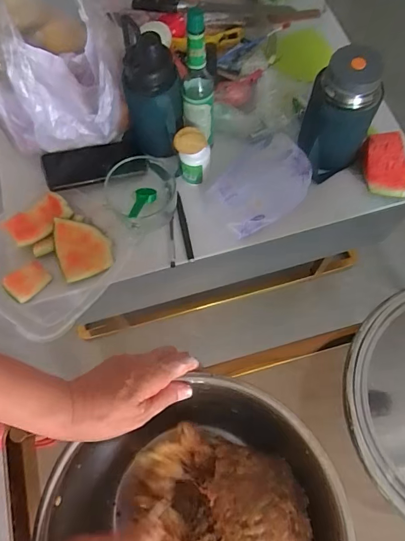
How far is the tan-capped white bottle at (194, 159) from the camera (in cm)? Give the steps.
Edges: (185, 126), (201, 183)
Real size across the line of sight ≈ 9.2 cm
Size in the image = √((201 − 185)² + (183 − 126)²) = 59 px
Focal length ≈ 390 px
Distance from the camera = focal length × real size / size in the image = 390 × 9.2 / 59 = 60.8 cm
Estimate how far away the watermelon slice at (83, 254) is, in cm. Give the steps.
Edges: (71, 220), (71, 283)
Real size across the line of sight ≈ 9.6 cm
Size in the image = 283 − 220 = 63 px
Distance from the camera = focal length × real size / size in the image = 390 × 9.6 / 63 = 59.4 cm
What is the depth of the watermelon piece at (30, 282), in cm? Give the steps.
Edges: (9, 295), (43, 267)
Real size across the line of sight ≈ 6.5 cm
Size in the image = √((43 − 9)² + (295 − 267)²) = 44 px
Distance from the camera = focal length × real size / size in the image = 390 × 6.5 / 44 = 57.6 cm
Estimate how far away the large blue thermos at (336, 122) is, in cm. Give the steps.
Edges: (372, 48), (314, 181)
Real size across the line of sight ≈ 21.6 cm
Size in the image = √((372 − 314)² + (181 − 48)²) = 145 px
Distance from the camera = focal length × real size / size in the image = 390 × 21.6 / 145 = 58.1 cm
